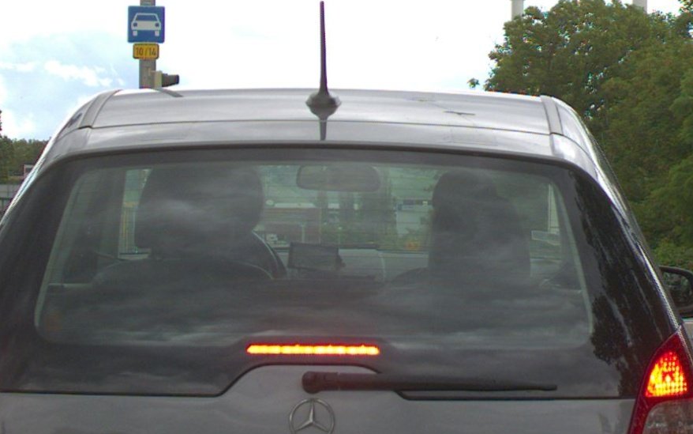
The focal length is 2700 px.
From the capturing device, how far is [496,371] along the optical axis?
213 inches

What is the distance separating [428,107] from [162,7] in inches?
1501

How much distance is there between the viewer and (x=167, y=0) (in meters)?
46.3

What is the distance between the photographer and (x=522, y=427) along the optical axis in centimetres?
506

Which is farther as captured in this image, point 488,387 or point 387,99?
point 387,99

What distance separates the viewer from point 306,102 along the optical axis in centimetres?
618

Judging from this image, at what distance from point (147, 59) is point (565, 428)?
38.3m

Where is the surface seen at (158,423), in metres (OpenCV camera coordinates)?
(-0.35, 0.38, 5.09)

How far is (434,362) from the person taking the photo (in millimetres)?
5497

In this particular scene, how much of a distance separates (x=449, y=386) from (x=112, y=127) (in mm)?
944

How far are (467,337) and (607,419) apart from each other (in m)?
0.31

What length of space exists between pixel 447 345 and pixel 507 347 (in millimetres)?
115

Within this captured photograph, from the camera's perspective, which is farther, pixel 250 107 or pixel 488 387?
pixel 250 107

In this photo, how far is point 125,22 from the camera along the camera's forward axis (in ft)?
143

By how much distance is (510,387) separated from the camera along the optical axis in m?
5.24

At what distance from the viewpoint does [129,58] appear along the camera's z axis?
43.1 metres

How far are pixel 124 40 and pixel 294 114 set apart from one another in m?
38.3

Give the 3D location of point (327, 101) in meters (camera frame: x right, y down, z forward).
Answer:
(-0.04, -0.26, 6.09)

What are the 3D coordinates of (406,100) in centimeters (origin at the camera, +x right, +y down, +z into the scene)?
(13, -26, 602)

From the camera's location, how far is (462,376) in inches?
201

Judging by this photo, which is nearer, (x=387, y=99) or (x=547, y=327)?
(x=547, y=327)
